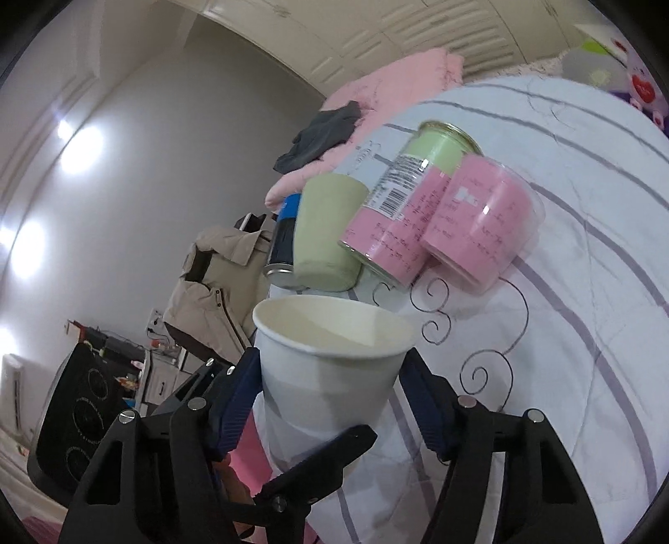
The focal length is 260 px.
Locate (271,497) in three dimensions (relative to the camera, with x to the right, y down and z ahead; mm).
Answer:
(-23, 84, 75)

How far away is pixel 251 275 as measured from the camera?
2.926 ft

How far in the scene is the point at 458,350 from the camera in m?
0.15

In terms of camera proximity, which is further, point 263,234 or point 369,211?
point 263,234

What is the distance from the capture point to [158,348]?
1.83 metres

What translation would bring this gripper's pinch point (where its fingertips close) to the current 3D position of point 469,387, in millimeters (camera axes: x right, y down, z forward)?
(84, 25, 2)

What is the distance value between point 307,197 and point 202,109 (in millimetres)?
2713

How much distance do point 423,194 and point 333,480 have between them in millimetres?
173

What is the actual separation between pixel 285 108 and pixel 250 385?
10.966 feet

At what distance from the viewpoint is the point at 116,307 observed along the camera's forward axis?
1621mm

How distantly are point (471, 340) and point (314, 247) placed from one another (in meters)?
0.15

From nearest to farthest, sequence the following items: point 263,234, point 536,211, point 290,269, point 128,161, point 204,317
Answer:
point 536,211, point 290,269, point 204,317, point 263,234, point 128,161

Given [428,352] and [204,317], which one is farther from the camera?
[204,317]

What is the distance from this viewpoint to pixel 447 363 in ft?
0.49

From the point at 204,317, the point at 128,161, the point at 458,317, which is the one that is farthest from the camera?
the point at 128,161

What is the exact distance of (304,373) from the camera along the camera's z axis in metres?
0.08

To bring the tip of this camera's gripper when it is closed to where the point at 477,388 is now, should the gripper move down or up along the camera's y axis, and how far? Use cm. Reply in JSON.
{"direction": "down", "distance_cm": 2.4}

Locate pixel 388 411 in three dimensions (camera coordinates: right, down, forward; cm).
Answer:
(4.1, 8.8, 16.4)

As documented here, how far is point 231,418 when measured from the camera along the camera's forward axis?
0.07 metres

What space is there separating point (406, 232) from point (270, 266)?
169 mm

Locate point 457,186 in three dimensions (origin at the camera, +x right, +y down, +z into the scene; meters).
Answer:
(0.076, -0.060, 0.132)

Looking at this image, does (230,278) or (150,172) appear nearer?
(230,278)

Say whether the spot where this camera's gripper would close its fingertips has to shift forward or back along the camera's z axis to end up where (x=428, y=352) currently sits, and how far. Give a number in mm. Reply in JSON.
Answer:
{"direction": "forward", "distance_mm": 35}

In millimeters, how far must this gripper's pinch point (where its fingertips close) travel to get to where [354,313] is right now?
26

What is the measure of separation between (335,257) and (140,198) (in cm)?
234.2

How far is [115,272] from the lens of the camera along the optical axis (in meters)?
1.62

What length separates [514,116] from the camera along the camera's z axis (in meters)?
0.17
